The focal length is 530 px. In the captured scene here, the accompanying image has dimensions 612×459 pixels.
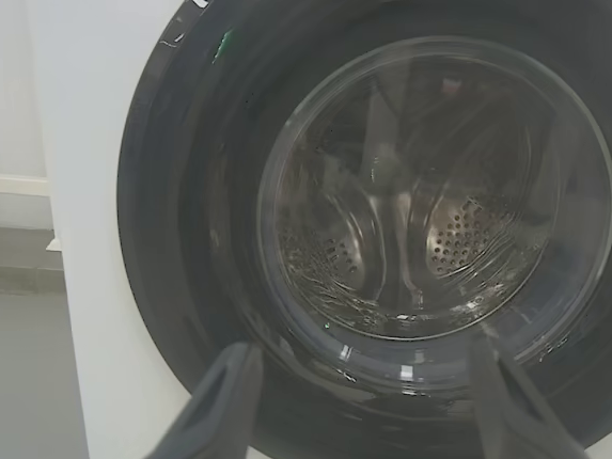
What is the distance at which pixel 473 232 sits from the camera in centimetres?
45.2

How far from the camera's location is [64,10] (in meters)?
0.366

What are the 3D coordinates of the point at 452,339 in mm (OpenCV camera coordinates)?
(136, 103, 474)

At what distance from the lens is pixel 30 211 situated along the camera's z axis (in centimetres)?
129.4

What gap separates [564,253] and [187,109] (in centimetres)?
32.4

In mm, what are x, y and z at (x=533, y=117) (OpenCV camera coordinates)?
(174, -86, 390)

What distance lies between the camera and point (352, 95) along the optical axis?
15.58 inches

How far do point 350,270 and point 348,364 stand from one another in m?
0.082

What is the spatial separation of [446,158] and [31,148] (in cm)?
100.0

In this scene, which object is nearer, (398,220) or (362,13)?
(362,13)

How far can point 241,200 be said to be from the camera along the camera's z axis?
407mm

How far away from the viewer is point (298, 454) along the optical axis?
0.444 metres

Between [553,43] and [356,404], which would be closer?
[553,43]

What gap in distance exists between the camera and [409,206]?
0.446m

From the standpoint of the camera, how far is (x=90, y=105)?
1.265 ft

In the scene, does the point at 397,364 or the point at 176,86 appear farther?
the point at 397,364

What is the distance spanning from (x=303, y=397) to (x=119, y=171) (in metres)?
0.224

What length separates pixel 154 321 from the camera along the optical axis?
0.410 m

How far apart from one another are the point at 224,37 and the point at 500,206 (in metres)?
0.256

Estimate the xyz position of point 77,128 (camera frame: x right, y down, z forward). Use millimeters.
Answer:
(-157, -69, 392)

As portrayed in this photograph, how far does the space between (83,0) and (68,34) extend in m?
0.024
